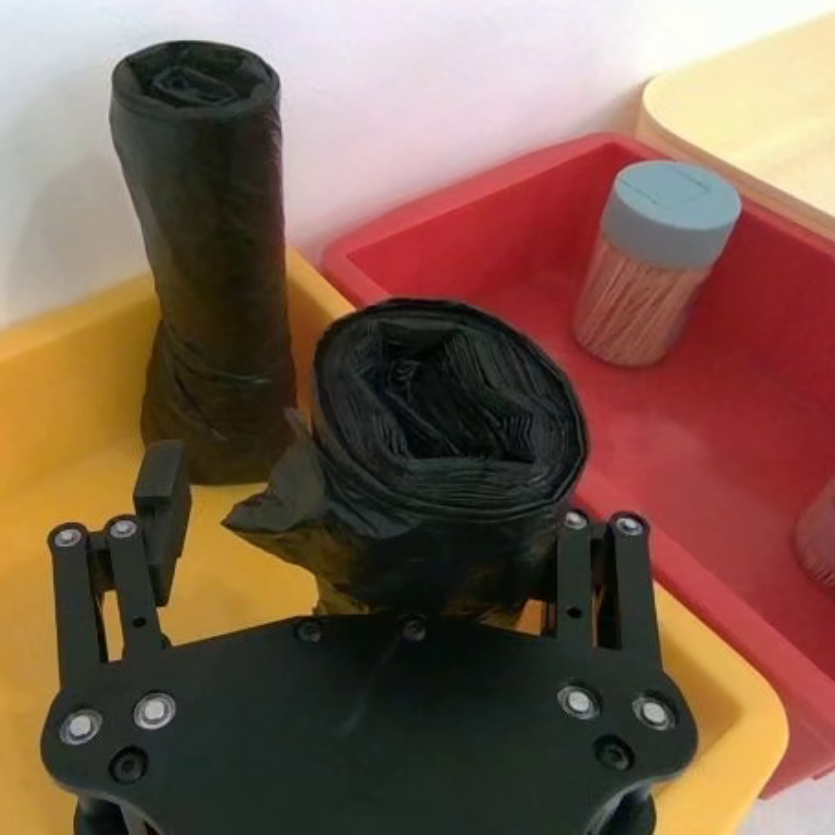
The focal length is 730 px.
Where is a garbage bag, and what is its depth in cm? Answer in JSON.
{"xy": [194, 109], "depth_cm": 19.0}
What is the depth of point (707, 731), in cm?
16.5
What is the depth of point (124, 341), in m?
0.275
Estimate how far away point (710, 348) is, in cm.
34.9
